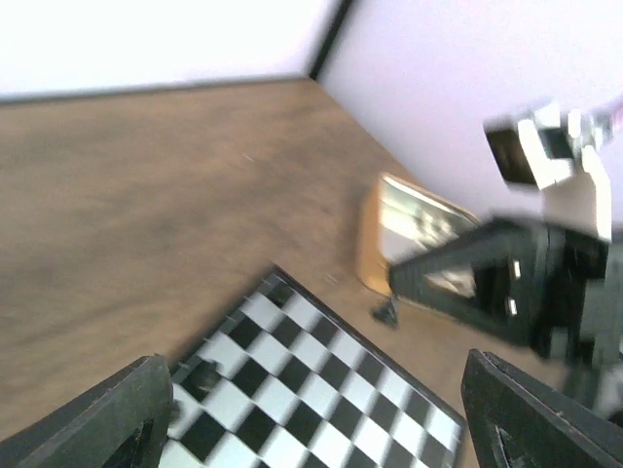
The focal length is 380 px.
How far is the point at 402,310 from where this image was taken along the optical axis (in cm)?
50.6

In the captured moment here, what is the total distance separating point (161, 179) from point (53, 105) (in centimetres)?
16.8

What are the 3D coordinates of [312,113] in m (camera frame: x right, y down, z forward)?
(-0.005, -0.236, 0.727)

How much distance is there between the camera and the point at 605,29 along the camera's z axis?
1.738 ft

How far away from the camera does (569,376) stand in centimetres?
56.2

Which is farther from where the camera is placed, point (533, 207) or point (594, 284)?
point (533, 207)

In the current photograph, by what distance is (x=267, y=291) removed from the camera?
0.42m

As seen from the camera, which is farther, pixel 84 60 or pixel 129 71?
pixel 129 71

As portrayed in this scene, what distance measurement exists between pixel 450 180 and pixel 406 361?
1.376 feet

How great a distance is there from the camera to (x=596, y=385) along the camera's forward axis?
1.864 ft

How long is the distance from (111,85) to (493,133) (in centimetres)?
55.3

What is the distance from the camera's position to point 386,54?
0.75 metres

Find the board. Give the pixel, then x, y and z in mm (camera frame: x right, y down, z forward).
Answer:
[311,380], at (-3, 141, 375)

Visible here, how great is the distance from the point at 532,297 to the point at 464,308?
0.04 m

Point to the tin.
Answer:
(419, 229)

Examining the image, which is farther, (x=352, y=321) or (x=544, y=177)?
(x=352, y=321)

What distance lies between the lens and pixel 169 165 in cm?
49.7

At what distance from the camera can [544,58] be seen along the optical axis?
0.58 m

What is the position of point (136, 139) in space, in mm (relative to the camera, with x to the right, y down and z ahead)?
(-237, -129, 502)
